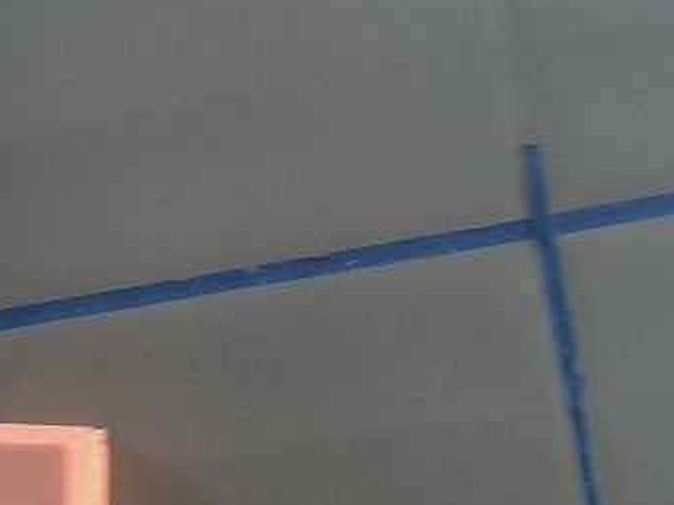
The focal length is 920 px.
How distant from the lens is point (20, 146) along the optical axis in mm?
423

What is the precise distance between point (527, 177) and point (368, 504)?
163 mm

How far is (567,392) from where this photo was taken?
420 mm

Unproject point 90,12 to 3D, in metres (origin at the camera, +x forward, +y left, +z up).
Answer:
(0.427, 0.114, 0.110)

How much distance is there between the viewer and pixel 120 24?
427 mm

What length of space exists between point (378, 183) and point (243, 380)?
0.356 feet

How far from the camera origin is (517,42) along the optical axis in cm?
42.9

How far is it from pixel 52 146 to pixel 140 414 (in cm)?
13.0

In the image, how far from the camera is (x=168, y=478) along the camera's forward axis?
41.5 cm

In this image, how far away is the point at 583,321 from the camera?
0.422 meters

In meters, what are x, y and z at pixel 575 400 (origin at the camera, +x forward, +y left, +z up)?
(0.420, -0.106, -0.067)

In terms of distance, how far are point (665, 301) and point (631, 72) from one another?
4.05 inches

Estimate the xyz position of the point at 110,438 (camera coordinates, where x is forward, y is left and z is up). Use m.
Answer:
(0.415, 0.104, -0.085)

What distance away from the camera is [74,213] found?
0.422 metres

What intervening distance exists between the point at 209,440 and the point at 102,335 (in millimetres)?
69

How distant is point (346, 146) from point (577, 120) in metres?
0.103

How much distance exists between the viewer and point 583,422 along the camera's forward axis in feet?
1.376

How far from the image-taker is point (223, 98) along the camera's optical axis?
0.426 metres
